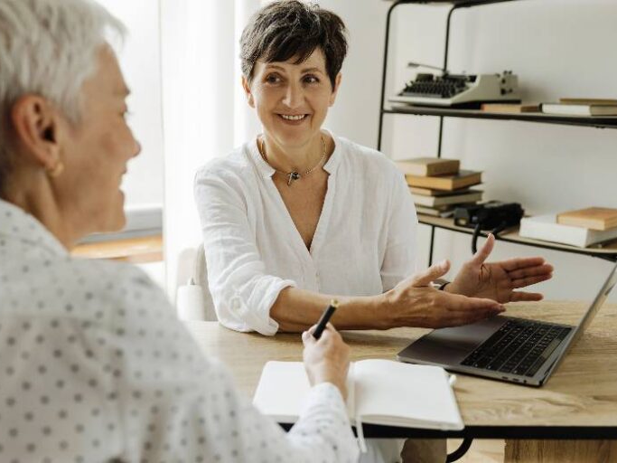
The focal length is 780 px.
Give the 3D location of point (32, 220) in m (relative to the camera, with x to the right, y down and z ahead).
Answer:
(-0.27, -0.01, 0.78)

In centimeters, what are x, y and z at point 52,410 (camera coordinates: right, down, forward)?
(-23, 16, 70)

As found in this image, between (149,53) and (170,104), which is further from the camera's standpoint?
(149,53)

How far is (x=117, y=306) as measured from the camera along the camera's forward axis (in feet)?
2.39

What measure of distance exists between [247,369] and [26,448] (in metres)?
0.66

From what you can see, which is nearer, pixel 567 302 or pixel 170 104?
pixel 567 302

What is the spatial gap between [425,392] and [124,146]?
0.62 m

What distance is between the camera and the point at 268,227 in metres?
1.85

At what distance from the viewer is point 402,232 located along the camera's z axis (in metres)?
1.96

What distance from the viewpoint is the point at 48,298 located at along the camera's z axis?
713mm

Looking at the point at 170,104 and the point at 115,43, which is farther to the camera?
the point at 170,104

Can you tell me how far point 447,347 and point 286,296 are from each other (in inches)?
12.8

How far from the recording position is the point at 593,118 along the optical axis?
240 centimetres

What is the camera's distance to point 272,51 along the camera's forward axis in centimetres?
181

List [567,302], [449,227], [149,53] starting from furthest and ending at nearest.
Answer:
[149,53] → [449,227] → [567,302]

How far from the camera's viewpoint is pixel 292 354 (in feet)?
4.66

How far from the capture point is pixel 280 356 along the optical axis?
141 cm

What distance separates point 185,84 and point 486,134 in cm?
121

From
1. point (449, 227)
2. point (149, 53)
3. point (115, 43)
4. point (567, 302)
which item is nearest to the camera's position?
point (115, 43)

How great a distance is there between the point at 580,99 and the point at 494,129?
0.51 meters

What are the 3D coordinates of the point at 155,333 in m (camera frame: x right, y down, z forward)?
(-0.15, 0.10, 0.75)

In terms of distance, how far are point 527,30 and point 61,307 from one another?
2.61 meters

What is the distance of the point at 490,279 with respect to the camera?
170 cm
